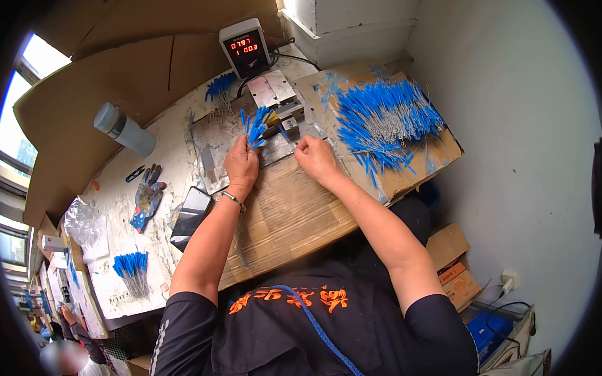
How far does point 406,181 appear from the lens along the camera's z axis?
1.403 ft

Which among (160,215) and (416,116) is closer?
(416,116)

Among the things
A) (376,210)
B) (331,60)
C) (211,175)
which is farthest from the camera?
(331,60)

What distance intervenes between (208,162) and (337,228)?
350 millimetres

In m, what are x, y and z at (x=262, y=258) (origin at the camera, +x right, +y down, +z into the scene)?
(-0.085, 0.156, 0.418)

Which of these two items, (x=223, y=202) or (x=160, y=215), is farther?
(x=160, y=215)

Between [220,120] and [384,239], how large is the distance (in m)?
0.484

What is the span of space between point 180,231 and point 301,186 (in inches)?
12.59

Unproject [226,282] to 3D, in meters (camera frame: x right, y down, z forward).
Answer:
(-0.173, 0.218, 0.406)

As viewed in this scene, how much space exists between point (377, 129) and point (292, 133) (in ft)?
0.648

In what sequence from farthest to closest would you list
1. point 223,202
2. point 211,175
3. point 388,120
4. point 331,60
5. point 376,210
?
point 331,60 → point 211,175 → point 388,120 → point 223,202 → point 376,210

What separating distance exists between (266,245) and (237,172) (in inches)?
6.68

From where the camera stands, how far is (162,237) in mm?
443

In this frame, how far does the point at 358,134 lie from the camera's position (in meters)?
0.445

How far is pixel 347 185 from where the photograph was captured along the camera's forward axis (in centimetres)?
35.6

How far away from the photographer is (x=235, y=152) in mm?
400

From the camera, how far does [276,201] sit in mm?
442

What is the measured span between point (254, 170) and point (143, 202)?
379 millimetres

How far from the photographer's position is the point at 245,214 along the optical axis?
1.444 feet

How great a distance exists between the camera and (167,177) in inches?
19.00

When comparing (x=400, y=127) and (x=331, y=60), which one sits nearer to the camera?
(x=400, y=127)

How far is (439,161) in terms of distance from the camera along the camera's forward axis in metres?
0.444

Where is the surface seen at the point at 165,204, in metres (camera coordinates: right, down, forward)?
(-0.372, 0.045, 0.463)
